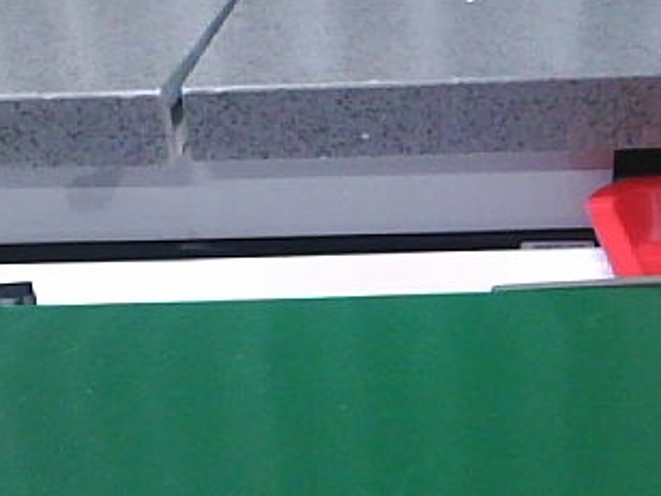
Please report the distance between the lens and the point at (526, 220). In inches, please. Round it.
It's roughly 22 in from the lens.
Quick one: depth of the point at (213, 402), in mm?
Somewhere near 326 mm.
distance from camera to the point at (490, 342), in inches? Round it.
Somewhere near 14 in.
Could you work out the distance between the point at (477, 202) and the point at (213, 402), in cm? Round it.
Approximately 27 cm.
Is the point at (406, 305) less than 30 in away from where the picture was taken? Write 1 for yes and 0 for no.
1
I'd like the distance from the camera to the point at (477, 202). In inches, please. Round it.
The point at (477, 202) sits about 22 in away.
